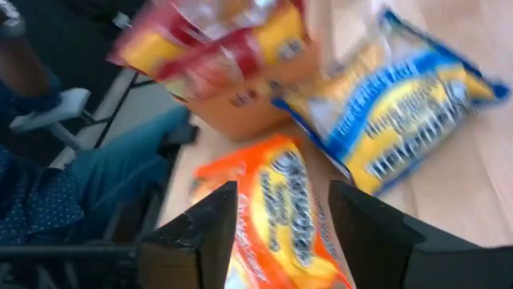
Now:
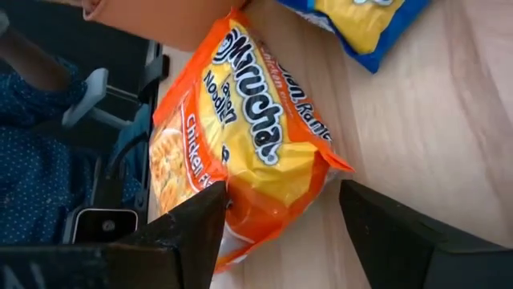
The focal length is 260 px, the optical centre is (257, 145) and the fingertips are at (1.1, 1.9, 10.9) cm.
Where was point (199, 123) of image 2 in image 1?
[250, 206]
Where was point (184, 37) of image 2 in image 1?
[233, 130]
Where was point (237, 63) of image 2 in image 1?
[294, 181]
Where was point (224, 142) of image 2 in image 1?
[277, 238]
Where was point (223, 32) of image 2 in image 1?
[281, 147]
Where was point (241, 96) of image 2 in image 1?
[294, 209]
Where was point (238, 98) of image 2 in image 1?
[292, 210]
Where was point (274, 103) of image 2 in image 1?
[312, 224]
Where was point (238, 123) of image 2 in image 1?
[288, 228]
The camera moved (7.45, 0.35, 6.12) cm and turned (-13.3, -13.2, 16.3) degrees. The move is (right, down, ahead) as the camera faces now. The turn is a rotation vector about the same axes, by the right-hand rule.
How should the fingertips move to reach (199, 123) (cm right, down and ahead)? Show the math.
In image 1: (250, 206)
Lens distortion: small
Without the rotation = (250, 206) rotated by (13.3, 13.2, -16.3) degrees = (319, 137)
Shift in x = 319 - 199 = 120 px
Pixels from centre = 319 - 257 = 62 px
Depth = (focal length * move right - pixels from centre * move ahead) / shift = (260 * 7.45 - 62 * 6.12) / 120 = (1937 - 379.44) / 120 = 1557.56 / 120 = 13.0 cm
Right of the camera = (x - centre x) * depth / focal length = (199 - 257) * 13.0 / 260 = -2.9 cm
Down from the camera = (y - centre y) * depth / focal length = (123 - 145) * 13.0 / 260 = -1.1 cm
From the fingertips = (right, down, depth) - fingertips = (-2.9, -1.1, 13.0) - (1.1, 1.9, 10.9) = (-4.0, -3.0, 2.1) cm
Would closing now pinch that exact spot? no
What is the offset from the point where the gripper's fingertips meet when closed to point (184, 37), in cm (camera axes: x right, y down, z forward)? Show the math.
In image 1: (233, 130)
Lens distortion: small
Without the rotation = (233, 130) rotated by (13.3, 13.2, -16.3) degrees = (281, 67)
Shift in x = 281 - 184 = 97 px
Pixels from centre = 281 - 257 = 24 px
Depth = (focal length * move right - pixels from centre * move ahead) / shift = (260 * 7.45 - 24 * 6.12) / 97 = (1937 - 146.88) / 97 = 1790.12 / 97 = 18.5 cm
Right of the camera = (x - centre x) * depth / focal length = (184 - 257) * 18.5 / 260 = -5.2 cm
Down from the camera = (y - centre y) * depth / focal length = (37 - 145) * 18.5 / 260 = -7.7 cm
From the fingertips = (right, down, depth) - fingertips = (-5.2, -7.7, 18.5) - (1.1, 1.9, 10.9) = (-6.3, -9.6, 7.6) cm
Would closing now pinch that exact spot? no
